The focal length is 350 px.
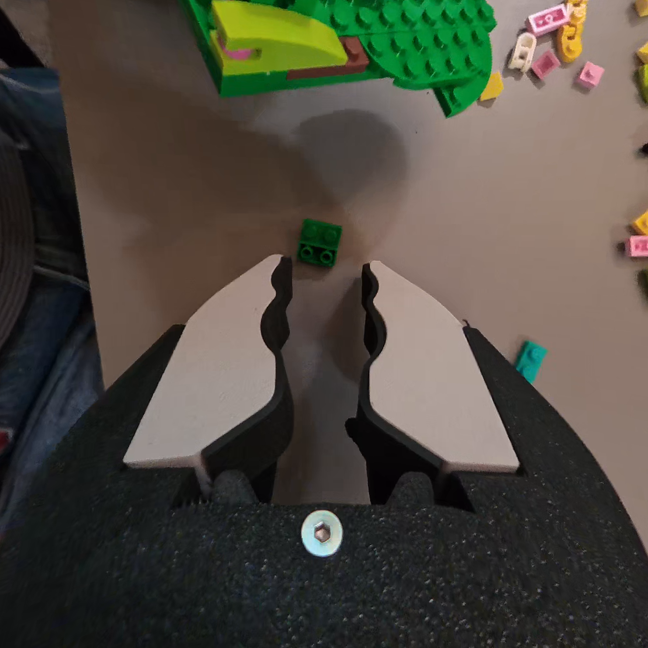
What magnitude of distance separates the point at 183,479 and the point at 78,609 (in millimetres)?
19

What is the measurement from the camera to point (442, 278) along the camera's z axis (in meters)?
0.15

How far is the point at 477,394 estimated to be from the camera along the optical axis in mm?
77

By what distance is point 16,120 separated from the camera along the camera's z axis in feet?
0.84

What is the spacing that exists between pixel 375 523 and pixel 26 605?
4.7 cm

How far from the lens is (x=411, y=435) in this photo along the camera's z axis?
2.72 inches

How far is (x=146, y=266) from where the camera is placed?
150 mm

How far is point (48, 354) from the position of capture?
0.825 ft

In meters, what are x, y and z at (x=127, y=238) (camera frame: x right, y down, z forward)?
(-0.085, -0.038, 0.150)

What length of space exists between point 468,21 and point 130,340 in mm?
170

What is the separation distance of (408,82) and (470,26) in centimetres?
3.7

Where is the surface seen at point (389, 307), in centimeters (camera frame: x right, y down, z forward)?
(1.9, -0.5, 10.0)

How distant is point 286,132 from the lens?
0.479 ft

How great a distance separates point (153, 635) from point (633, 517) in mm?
184

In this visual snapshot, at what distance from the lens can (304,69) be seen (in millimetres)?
78

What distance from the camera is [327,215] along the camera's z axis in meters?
0.15

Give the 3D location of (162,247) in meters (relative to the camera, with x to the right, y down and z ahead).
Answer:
(-0.070, -0.034, 0.150)
